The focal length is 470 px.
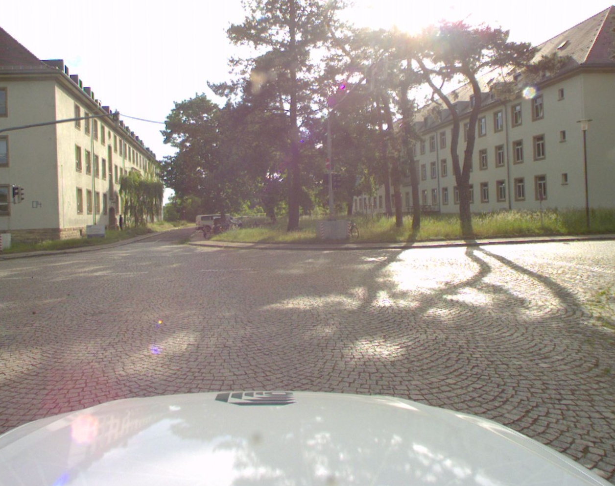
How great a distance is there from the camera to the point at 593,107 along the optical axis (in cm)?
3921

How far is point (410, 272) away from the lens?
12.3m

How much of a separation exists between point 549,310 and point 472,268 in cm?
523

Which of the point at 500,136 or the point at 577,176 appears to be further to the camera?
the point at 500,136

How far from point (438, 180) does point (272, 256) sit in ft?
166

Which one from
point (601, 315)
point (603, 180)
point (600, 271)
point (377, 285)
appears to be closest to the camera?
point (601, 315)

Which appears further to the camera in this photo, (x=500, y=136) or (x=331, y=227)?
(x=500, y=136)

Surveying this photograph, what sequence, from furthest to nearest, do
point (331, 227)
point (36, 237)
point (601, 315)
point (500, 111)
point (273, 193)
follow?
point (273, 193), point (500, 111), point (36, 237), point (331, 227), point (601, 315)

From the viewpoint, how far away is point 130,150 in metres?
60.2

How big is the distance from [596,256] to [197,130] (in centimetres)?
3403

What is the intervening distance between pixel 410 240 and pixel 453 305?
1508cm

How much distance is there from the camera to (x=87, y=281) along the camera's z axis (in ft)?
37.8

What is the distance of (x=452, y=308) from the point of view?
7.82 meters

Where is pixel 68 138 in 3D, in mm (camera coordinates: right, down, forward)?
(-18542, -7892, 34073)

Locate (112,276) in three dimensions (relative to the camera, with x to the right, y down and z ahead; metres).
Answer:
(-5.36, 0.91, 12.43)

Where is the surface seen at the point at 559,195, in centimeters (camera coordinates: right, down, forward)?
(2072, -408, 4283)

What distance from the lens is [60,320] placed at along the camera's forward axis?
276 inches

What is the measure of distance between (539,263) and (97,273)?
1227 cm

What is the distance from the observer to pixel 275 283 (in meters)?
10.8

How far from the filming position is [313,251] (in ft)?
63.2

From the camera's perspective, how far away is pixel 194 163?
129 ft

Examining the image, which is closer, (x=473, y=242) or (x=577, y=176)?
(x=473, y=242)

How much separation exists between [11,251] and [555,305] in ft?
80.2
